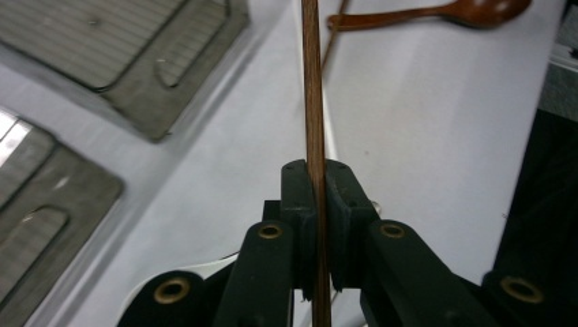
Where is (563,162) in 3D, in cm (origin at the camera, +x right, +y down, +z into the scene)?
(25.9, -0.1, 27.6)

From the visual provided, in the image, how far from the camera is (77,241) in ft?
0.651

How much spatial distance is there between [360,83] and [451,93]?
0.257ft

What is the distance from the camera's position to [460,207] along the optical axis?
21.9 centimetres

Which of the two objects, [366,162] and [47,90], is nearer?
[366,162]

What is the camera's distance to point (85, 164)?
17.7 cm

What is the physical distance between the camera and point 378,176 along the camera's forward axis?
22.7 centimetres

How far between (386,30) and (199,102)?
0.602ft

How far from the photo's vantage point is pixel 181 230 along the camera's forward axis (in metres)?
0.213

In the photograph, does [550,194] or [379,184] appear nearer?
[379,184]

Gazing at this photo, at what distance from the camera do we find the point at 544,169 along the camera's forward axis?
27.6cm

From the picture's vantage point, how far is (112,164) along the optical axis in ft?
0.755

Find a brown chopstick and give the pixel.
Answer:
(314, 96)

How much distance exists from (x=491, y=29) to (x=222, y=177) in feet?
0.924

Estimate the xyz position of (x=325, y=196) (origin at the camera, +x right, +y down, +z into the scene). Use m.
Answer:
(0.012, 0.010, 0.094)

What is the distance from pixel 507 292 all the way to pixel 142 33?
31.5 centimetres

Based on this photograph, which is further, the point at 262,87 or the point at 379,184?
the point at 262,87

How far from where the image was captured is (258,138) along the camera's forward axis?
9.37 inches
